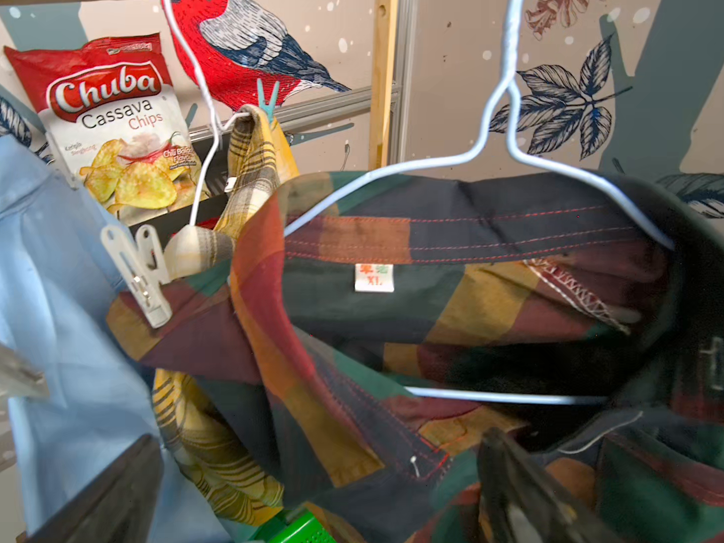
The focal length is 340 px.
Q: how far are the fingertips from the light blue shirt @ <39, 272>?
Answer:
Around 0.170 metres, I'd say.
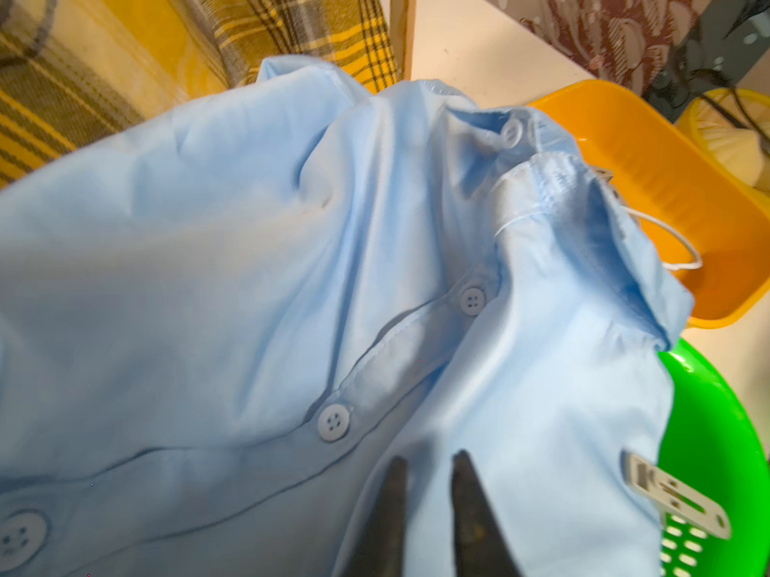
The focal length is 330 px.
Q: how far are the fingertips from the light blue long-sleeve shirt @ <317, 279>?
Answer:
Around 0.093 metres, I'd say.
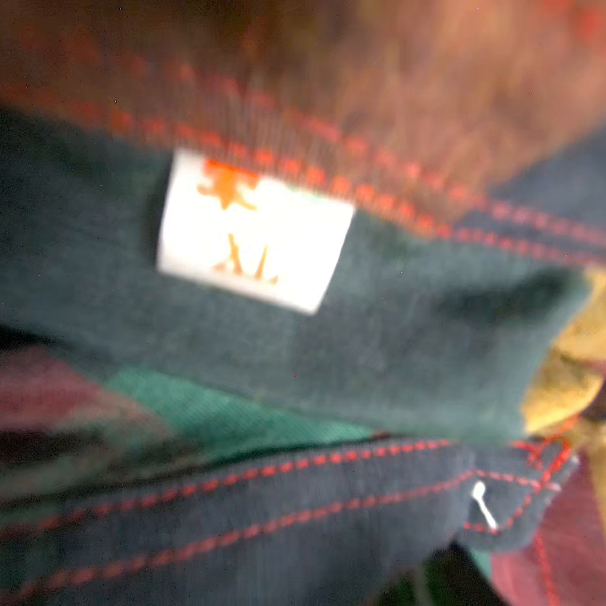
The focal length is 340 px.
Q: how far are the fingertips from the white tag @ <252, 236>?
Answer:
Around 0.071 metres, I'd say.
